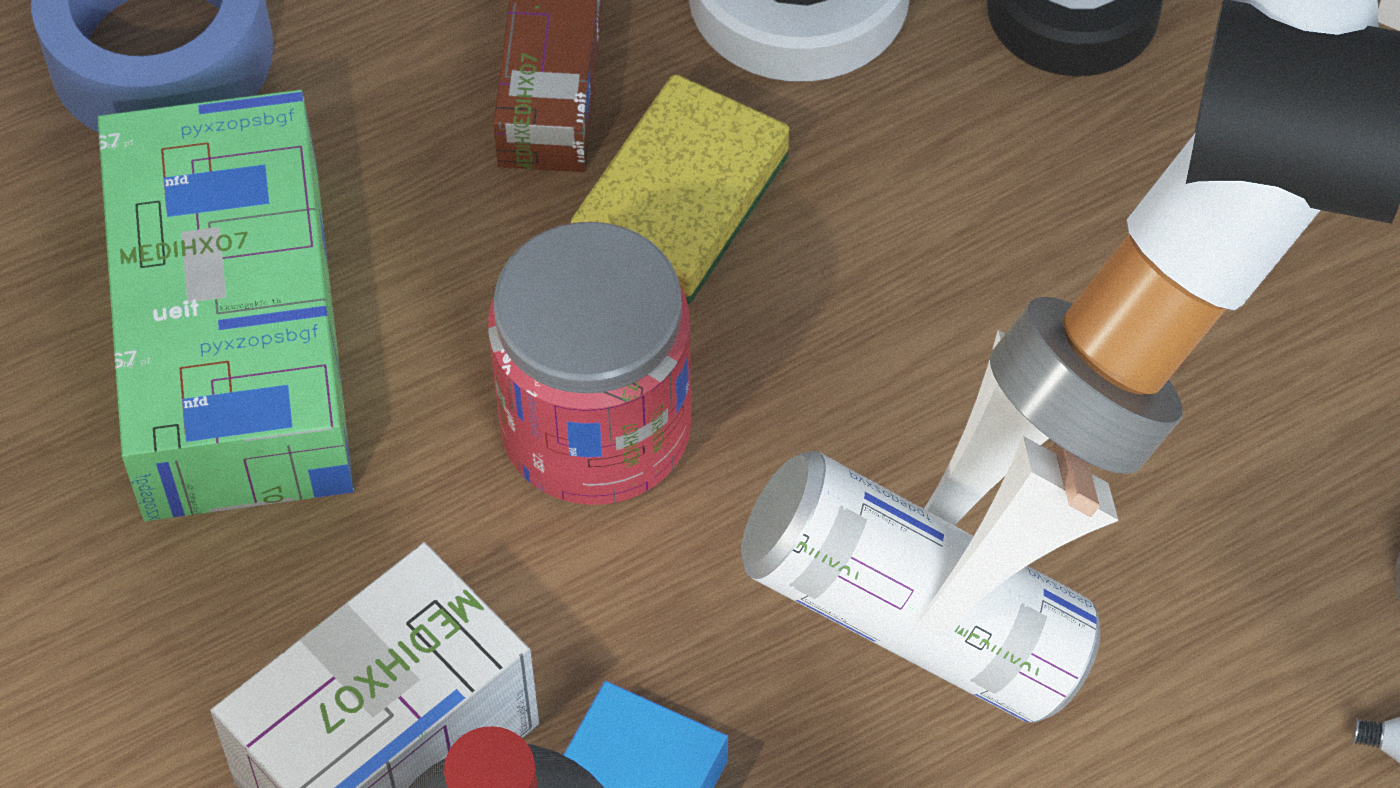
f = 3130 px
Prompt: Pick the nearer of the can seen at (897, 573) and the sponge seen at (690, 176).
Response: The can.

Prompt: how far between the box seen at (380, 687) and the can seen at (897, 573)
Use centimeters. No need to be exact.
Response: It's about 26 cm.

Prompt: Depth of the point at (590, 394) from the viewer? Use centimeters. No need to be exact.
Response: It's 135 cm away.

